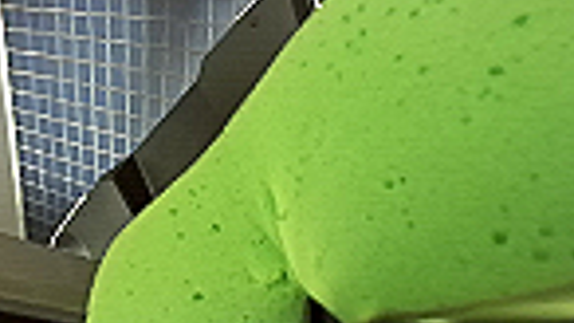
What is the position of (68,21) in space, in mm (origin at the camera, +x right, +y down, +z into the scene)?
(-497, -318, 759)

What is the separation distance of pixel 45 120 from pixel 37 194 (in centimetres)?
24.2

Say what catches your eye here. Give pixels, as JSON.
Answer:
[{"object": "bright green sponge", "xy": [418, 155]}]

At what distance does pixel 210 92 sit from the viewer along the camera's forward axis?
35.5 cm

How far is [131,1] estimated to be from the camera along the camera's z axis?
67.5 centimetres

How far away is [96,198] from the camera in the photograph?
458 millimetres

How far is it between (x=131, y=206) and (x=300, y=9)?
1.065 ft

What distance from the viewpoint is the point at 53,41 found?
79.4 cm

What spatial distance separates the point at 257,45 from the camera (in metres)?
0.319

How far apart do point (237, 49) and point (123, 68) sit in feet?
1.685

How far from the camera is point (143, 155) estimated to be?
47.2 cm

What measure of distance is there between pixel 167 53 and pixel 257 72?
0.426m

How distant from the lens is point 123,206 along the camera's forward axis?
0.445m

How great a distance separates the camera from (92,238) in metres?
0.465

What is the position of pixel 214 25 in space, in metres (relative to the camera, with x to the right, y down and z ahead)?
(-0.133, -0.249, 0.622)

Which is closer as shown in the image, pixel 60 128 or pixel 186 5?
pixel 186 5

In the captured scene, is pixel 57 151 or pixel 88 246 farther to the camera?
pixel 57 151

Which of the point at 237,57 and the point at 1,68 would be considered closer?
the point at 237,57
